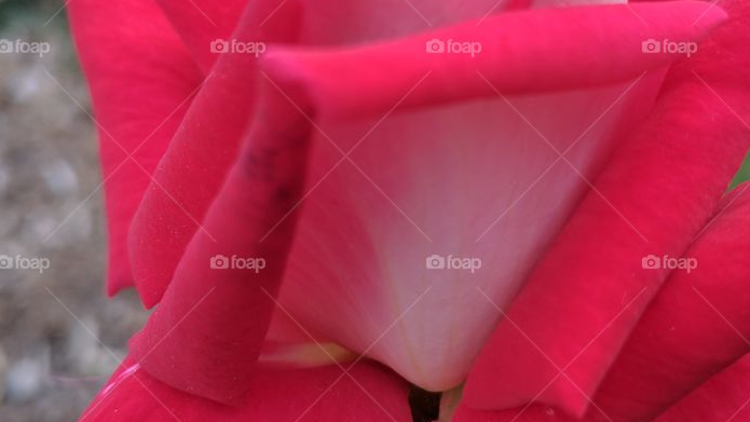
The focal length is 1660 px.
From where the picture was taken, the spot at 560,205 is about 119 millimetres away.
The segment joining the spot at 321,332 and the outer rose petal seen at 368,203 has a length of 17 millimetres.
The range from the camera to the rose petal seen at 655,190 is 113 millimetres.
